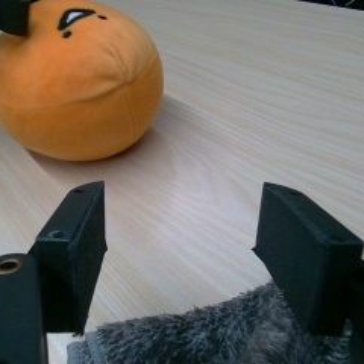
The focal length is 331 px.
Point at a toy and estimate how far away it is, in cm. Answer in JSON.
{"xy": [72, 84], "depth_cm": 20.1}
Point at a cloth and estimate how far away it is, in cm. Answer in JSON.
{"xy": [223, 334], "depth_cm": 13.9}
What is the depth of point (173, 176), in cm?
24.1
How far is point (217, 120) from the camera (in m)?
0.284
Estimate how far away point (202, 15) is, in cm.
46.8
